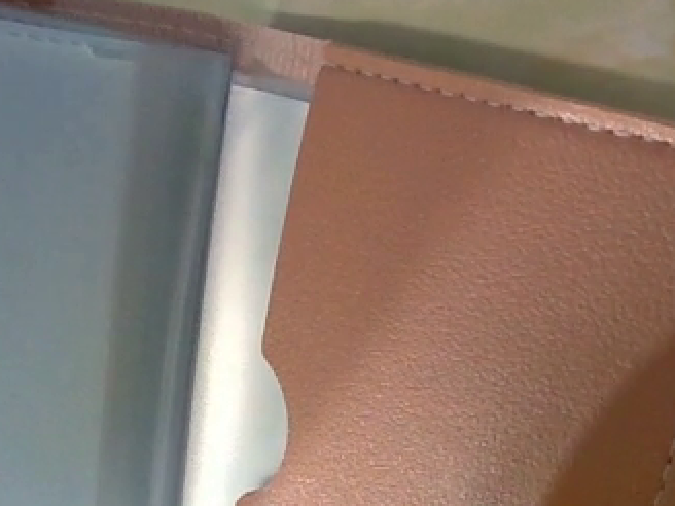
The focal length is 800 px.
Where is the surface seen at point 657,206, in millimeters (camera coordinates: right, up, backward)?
(33, 5, -78)

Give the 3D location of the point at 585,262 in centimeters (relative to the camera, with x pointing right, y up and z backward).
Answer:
(2.6, -0.1, -8.3)

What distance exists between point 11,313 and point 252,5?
0.172 ft

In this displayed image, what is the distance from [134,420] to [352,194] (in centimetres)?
4.6

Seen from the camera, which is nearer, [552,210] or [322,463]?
[552,210]

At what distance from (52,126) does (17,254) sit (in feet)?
0.053

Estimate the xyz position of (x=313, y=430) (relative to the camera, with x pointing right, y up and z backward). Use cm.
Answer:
(-0.3, -2.3, -10.6)

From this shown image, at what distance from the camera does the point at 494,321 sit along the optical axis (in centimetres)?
9.0

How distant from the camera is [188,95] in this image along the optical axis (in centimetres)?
10.9

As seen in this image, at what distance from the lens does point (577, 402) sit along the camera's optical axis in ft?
0.276

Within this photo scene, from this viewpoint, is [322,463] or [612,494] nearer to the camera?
[612,494]

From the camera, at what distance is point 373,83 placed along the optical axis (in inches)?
3.88

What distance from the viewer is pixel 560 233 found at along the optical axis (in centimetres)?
8.5

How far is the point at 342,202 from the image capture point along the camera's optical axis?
10.1cm

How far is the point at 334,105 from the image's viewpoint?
0.102 meters

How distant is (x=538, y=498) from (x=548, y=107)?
4.4 centimetres

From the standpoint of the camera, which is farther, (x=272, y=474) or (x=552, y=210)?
(x=272, y=474)

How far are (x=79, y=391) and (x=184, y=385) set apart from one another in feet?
0.046

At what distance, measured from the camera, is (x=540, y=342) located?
8.7 centimetres

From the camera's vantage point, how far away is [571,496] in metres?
0.085
